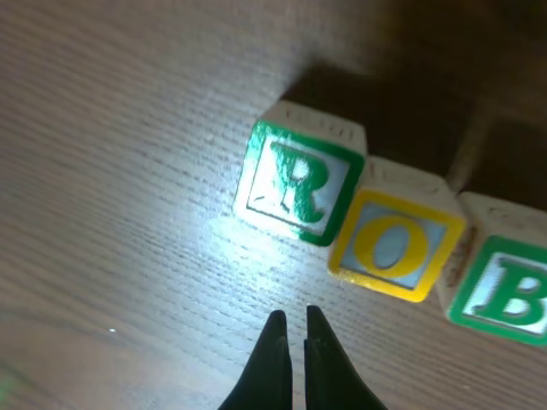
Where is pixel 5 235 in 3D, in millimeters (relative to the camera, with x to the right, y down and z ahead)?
(-121, 14, 169)

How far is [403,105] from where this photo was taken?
0.366ft

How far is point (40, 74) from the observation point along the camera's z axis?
0.435 ft

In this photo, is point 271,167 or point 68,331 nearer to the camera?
point 271,167

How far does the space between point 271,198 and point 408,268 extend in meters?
0.042

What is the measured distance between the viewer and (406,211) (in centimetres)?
9.3

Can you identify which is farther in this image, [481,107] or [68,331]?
[68,331]

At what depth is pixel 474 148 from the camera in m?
0.112

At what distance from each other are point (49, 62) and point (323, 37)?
9.5 centimetres

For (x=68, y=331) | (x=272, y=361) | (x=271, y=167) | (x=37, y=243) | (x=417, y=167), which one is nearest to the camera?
(x=272, y=361)

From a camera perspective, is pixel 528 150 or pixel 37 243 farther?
pixel 37 243

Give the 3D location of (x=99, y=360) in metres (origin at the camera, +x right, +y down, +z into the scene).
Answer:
(-0.089, 0.080, 0.192)

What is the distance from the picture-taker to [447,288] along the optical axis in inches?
4.27

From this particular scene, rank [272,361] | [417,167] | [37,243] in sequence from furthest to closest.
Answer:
[37,243]
[417,167]
[272,361]

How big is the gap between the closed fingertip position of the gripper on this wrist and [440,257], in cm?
4.6

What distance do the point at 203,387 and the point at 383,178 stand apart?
0.474ft

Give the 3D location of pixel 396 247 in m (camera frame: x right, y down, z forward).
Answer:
(0.033, 0.011, 0.098)

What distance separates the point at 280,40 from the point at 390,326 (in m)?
0.114

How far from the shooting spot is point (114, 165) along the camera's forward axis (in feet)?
0.466

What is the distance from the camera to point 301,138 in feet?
0.301

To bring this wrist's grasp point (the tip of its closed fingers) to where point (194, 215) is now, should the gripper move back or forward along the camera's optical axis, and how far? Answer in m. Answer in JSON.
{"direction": "forward", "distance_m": 0.049}

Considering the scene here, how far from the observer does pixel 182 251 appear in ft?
0.500

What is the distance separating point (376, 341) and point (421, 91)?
100 millimetres

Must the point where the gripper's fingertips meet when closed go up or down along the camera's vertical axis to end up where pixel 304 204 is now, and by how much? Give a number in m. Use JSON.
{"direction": "up", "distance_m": 0.035}

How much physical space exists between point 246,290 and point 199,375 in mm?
60

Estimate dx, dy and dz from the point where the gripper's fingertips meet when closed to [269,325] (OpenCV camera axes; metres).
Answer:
(-0.004, -0.008, -0.012)

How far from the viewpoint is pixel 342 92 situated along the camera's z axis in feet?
0.374
